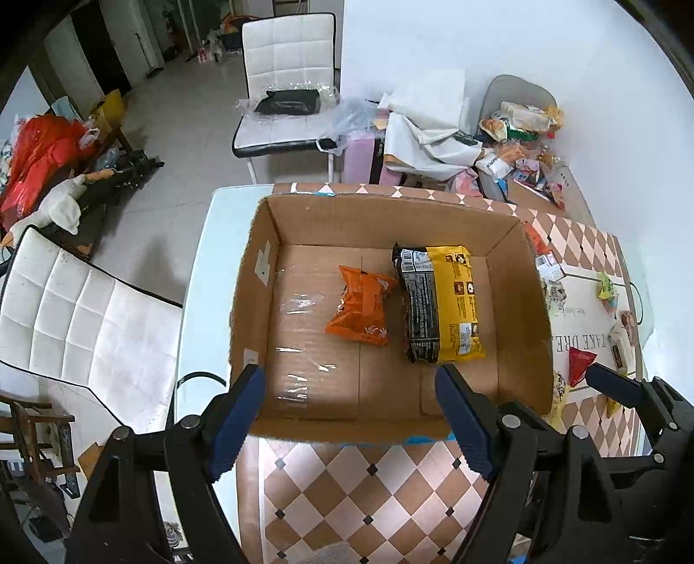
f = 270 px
The point at 359,389 and the point at 466,417: which is further from the camera? Return JSON. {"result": "point at 359,389"}
Find the distance between the point at 562,320 and the camera. [cm] Return JSON. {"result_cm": 35.8}
What is the depth value of the point at 226,267? [cm] Return JSON. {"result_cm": 36.1}
quick q: the point at 447,459 under 22 centimetres from the cam? Return JSON. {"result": false}
Work out how far the point at 186,328 is from the camera's viewpoint. [cm] Return JSON. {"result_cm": 33.0}
